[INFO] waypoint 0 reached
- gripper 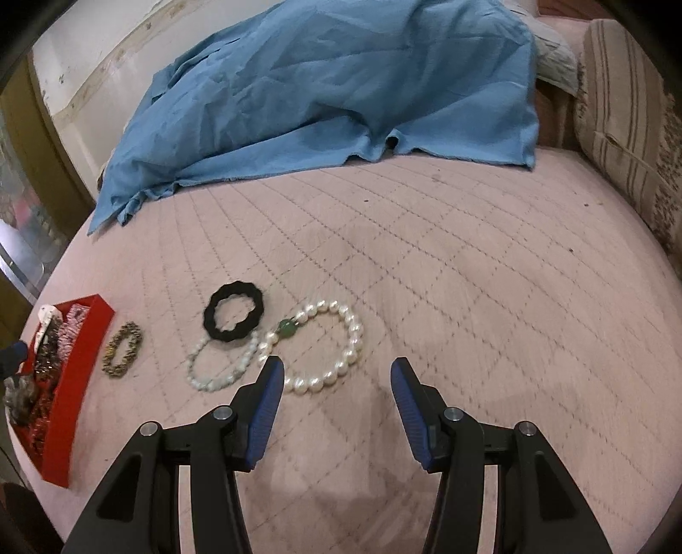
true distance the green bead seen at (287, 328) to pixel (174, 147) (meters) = 0.459
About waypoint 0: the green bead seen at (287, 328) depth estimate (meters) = 0.177
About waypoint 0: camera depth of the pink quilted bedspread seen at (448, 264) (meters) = 0.188
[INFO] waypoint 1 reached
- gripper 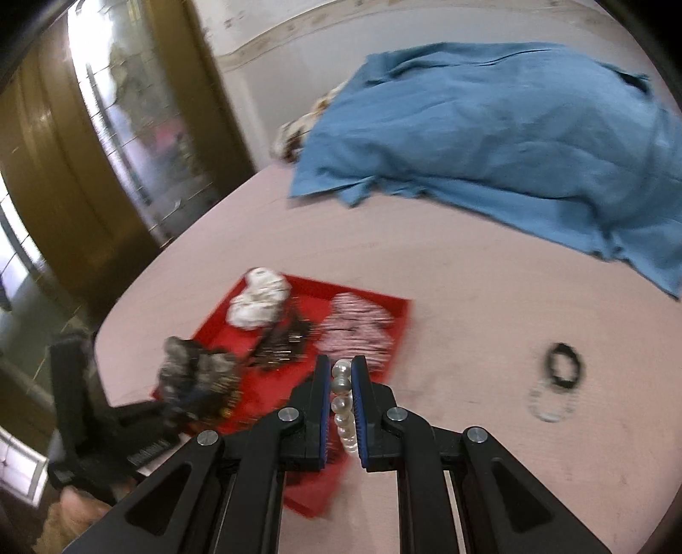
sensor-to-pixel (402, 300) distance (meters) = 0.276
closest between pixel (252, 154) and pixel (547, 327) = pixel (547, 327)
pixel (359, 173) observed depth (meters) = 0.529
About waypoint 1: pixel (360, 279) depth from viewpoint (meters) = 0.361
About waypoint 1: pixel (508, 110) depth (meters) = 0.298
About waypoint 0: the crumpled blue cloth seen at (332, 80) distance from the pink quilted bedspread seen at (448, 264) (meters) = 0.313
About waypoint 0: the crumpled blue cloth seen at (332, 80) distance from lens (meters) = 0.283
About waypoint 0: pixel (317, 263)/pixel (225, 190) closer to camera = pixel (317, 263)
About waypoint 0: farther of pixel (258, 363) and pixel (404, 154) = pixel (404, 154)
